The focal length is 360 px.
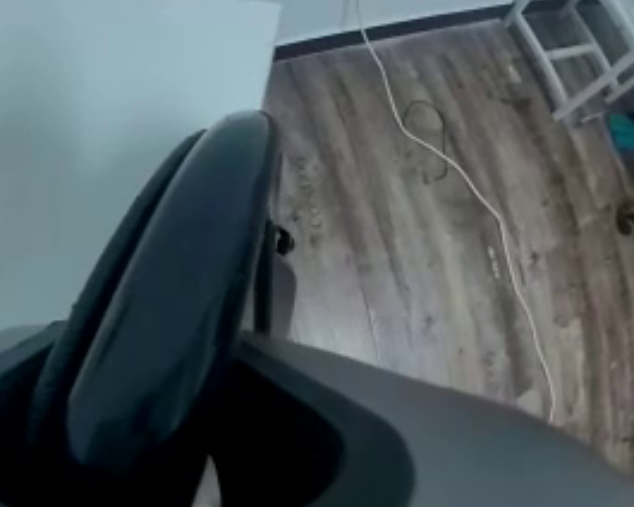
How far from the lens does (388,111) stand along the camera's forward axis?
1.129 m

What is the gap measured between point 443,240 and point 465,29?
75.4 centimetres

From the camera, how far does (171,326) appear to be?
7.0 centimetres

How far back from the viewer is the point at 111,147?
0.762 feet

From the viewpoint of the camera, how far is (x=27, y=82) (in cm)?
21.9

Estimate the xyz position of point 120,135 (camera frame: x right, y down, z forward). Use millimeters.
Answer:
(-144, -87, 235)

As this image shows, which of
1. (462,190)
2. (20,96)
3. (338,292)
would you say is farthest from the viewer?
(462,190)

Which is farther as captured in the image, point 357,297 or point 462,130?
point 462,130

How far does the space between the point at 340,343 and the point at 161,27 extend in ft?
3.044

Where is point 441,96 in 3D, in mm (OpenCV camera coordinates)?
(429, -470, 1171)

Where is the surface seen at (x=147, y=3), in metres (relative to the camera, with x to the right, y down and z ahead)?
(-0.136, -0.225, 0.249)

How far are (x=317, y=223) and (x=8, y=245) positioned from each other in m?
0.881

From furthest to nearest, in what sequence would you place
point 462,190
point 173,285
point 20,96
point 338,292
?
point 462,190 → point 338,292 → point 20,96 → point 173,285

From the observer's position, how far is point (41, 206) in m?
0.218

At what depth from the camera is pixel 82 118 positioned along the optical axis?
0.229 m

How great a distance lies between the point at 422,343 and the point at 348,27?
0.924 meters

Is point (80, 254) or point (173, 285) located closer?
point (173, 285)

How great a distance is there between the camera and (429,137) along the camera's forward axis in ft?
3.764

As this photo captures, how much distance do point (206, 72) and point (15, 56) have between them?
19.8 centimetres

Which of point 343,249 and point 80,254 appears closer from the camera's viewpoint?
point 80,254

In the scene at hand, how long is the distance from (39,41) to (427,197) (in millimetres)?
1069

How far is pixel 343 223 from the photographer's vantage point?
1072 mm

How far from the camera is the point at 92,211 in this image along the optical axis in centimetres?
22.6
